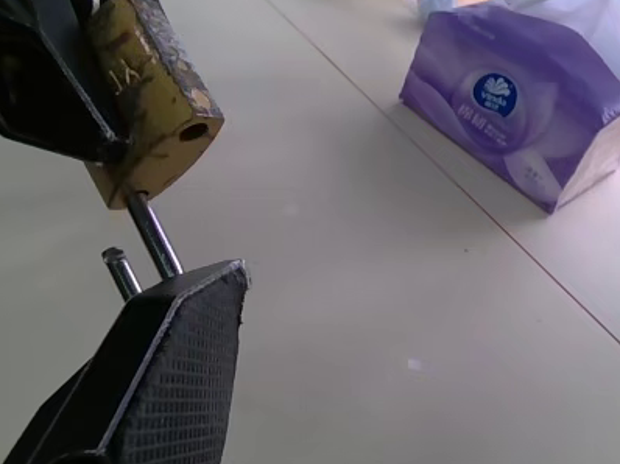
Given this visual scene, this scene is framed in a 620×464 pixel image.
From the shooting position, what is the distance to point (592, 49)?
262mm

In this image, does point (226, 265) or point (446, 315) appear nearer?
point (226, 265)

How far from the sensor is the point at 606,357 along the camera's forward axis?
26.2 centimetres

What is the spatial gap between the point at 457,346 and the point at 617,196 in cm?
18.6

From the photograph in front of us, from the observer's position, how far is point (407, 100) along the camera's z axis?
370 mm

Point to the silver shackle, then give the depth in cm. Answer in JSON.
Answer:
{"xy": [153, 235], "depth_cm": 12.2}

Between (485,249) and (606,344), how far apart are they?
0.075 m

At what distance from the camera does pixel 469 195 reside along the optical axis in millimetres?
335

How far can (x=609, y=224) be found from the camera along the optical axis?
1.126 ft

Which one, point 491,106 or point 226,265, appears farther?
point 491,106

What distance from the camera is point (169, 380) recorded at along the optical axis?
2.77 inches

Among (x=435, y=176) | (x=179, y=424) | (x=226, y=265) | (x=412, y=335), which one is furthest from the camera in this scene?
(x=435, y=176)

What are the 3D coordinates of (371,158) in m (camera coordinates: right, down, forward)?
(0.035, -0.041, 0.343)

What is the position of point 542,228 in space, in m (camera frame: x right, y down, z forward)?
(0.128, -0.002, 0.328)

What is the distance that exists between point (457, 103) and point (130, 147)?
0.258 m

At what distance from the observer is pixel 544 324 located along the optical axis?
273mm

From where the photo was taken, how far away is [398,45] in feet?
1.417

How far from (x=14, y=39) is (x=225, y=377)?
62 mm
